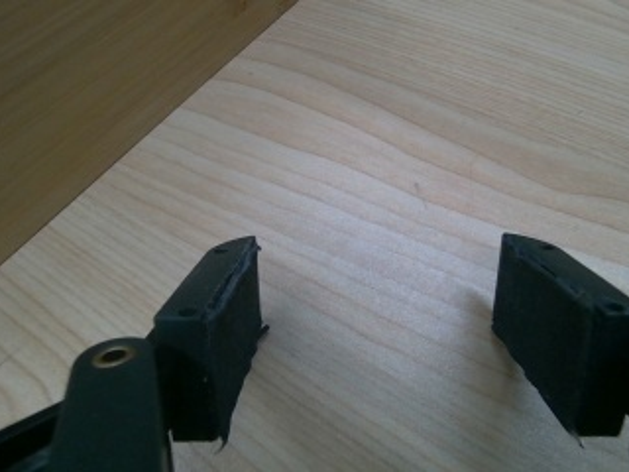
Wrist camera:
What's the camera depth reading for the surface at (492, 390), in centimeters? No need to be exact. Approx. 10 cm.
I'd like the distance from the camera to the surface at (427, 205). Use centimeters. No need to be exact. Approx. 12 cm.
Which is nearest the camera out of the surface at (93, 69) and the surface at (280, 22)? The surface at (93, 69).
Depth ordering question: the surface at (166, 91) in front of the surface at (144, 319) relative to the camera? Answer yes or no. No.
